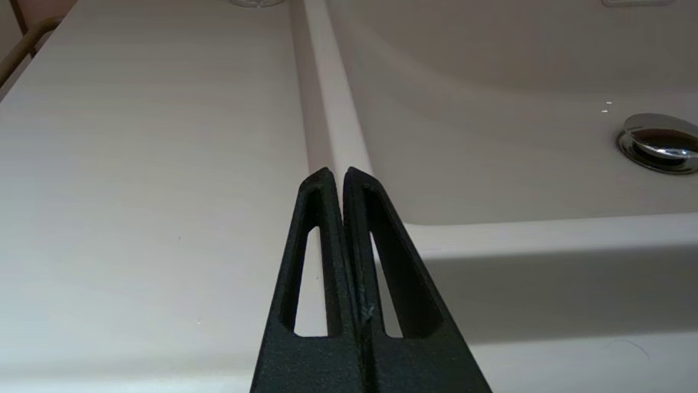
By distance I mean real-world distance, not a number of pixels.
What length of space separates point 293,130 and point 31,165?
0.171 meters

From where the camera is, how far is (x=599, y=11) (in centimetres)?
47.6

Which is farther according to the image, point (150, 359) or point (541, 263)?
point (150, 359)

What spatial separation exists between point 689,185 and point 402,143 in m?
0.227

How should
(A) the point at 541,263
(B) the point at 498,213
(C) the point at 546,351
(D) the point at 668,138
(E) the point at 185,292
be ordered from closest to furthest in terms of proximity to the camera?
(A) the point at 541,263, (C) the point at 546,351, (E) the point at 185,292, (B) the point at 498,213, (D) the point at 668,138

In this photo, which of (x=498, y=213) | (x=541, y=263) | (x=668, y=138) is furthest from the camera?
(x=668, y=138)

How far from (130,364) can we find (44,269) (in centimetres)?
7.8

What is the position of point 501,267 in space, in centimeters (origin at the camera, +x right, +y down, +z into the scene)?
(4.9, 2.4, 16.8)

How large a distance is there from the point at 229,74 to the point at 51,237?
19.7cm

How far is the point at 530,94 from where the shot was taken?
498mm

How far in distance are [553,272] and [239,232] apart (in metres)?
0.158

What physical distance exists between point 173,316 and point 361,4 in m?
0.331

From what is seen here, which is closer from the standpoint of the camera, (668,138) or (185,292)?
(185,292)

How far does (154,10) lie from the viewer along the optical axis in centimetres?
48.1

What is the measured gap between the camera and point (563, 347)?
0.202 m

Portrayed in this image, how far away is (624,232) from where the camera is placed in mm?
173

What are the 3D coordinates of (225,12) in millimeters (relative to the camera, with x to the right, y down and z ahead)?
(-124, -182, 482)

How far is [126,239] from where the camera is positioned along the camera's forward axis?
255 mm

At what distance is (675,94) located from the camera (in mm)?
512

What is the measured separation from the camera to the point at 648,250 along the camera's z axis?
0.172m

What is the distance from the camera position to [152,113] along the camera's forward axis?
1.126ft

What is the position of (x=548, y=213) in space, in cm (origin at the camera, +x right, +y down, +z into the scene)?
(13.9, 1.3, 36.6)

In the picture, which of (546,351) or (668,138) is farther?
(668,138)
